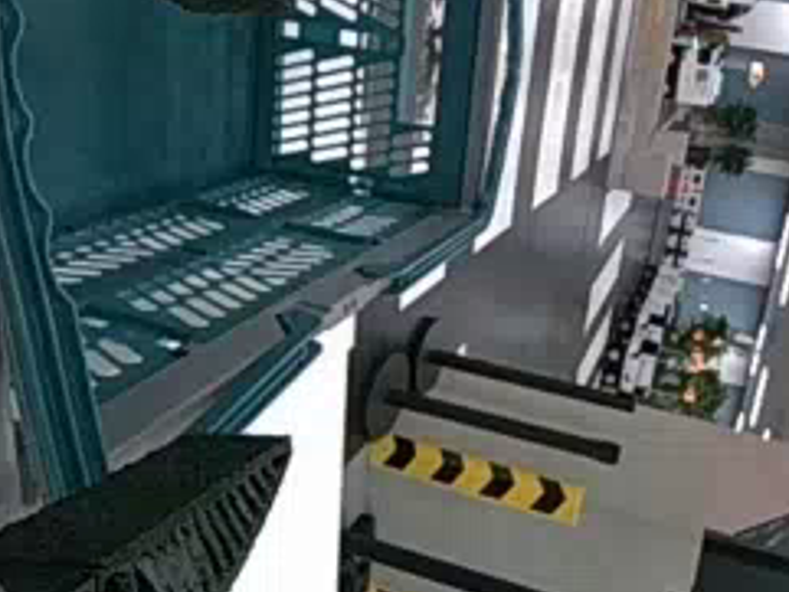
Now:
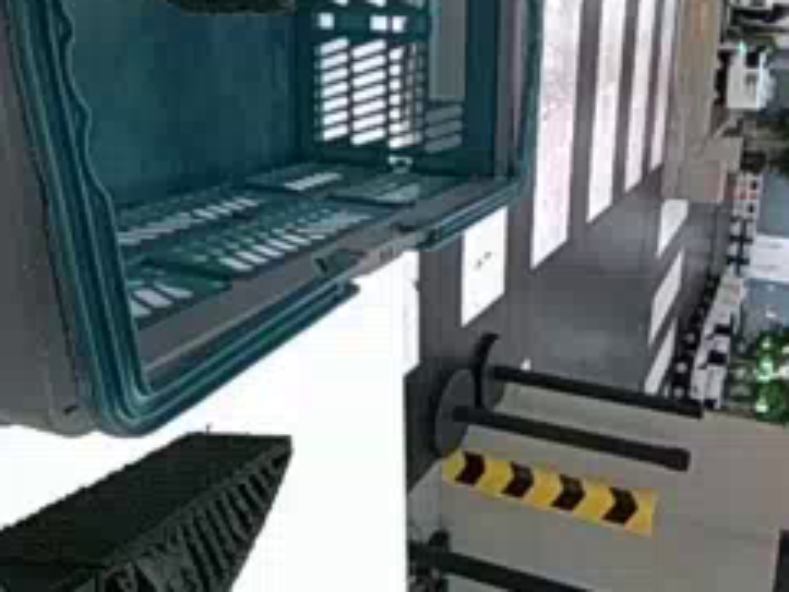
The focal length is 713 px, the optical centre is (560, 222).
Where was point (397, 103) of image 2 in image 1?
[362, 122]
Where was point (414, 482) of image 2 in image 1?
[346, 468]
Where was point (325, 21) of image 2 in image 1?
[290, 30]
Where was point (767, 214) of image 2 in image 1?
[707, 208]
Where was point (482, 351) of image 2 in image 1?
[419, 335]
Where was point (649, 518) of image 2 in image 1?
[576, 509]
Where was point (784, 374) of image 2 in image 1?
[712, 366]
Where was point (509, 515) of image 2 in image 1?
[436, 501]
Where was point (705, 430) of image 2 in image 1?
[637, 423]
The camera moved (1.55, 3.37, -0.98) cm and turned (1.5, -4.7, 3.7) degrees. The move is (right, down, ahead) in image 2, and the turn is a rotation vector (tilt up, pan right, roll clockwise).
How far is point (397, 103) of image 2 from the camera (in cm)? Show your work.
Match in image 1: (362, 122)
Lens distortion: small
Without the rotation = (362, 122) rotated by (-1.5, 4.7, -3.7) degrees = (419, 154)
Parallax in y = 154 - 103 = 51 px
Pixels from centre = 154 - 222 = -68 px
Depth = (focal length * move down - pixels from centre * move ahead) / parallax = (713 * 3.37 - (-68) * (-0.98)) / 51 = (2402.81 - 66.64) / 51 = 2336.17 / 51 = 45.8 cm
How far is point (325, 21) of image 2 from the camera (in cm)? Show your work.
Match in image 1: (290, 30)
Lens distortion: small
Without the rotation = (290, 30) rotated by (-1.5, 4.7, -3.7) degrees = (346, 70)
Parallax in y = 70 - 21 = 49 px
Pixels from centre = 70 - 222 = -152 px
Depth = (focal length * move down - pixels from centre * move ahead) / parallax = (713 * 3.37 - (-152) * (-0.98)) / 49 = (2402.81 - 148.96) / 49 = 2253.85 / 49 = 46.0 cm
